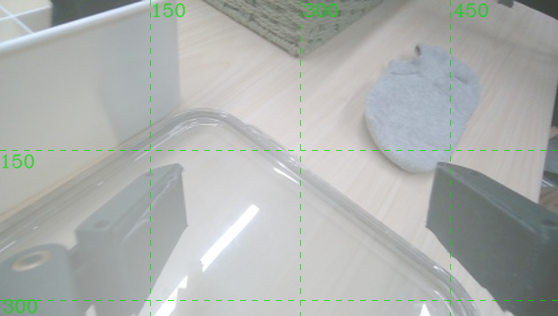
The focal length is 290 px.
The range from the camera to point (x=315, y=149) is 18.6 cm.
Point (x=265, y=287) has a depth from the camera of 13.2 cm.
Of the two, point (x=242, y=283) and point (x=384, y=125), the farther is point (x=384, y=125).
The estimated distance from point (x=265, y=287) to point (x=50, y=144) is 11.4 cm.
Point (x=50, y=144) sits 12.3 cm from the camera.
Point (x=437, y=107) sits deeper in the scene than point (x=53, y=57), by 12.6 cm.
